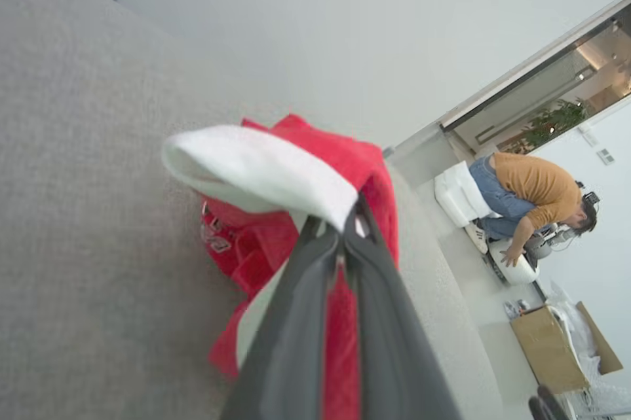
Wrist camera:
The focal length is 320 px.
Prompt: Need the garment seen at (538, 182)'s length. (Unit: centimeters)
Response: In the real world, the longest dimension of the garment seen at (538, 182) is about 54 cm.

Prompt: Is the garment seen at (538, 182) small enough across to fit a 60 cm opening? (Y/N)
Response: Y.

